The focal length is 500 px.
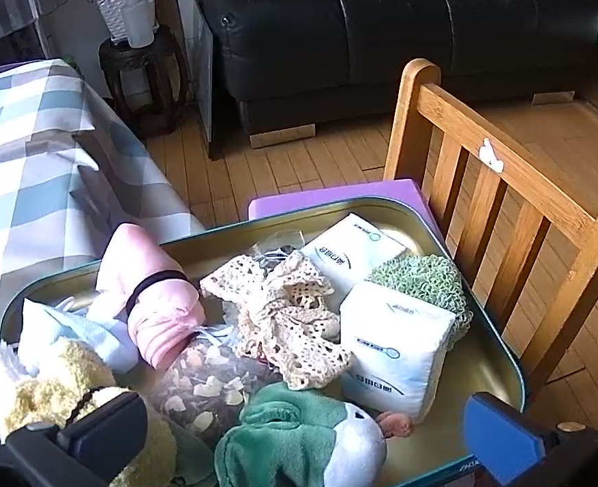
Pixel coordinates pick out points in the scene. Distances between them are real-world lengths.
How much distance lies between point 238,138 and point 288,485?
103.2 cm

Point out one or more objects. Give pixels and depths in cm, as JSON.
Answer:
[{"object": "pink roll", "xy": [154, 294], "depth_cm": 28.2}, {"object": "wooden chair", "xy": [518, 261], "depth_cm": 33.7}, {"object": "teal-rimmed metal tin", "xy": [498, 351], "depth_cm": 25.6}]

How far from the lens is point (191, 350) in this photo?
272mm

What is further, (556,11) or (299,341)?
(556,11)

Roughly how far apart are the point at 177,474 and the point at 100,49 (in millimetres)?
1109

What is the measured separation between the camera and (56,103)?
0.59m

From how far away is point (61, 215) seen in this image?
41.4cm

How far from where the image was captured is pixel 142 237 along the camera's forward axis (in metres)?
0.30

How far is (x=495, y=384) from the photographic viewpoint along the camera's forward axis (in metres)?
0.26

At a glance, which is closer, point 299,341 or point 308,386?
point 308,386

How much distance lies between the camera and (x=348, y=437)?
20.4 centimetres

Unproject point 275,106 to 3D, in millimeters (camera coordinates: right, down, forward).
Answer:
(-51, -289, 1058)

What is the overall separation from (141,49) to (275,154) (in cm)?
39.1

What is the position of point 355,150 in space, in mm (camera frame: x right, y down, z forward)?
(123, -204, 1105)

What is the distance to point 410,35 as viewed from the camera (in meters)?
0.98

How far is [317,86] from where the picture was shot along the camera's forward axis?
1.03m

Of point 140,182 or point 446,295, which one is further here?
point 140,182

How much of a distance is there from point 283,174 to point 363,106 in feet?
0.80
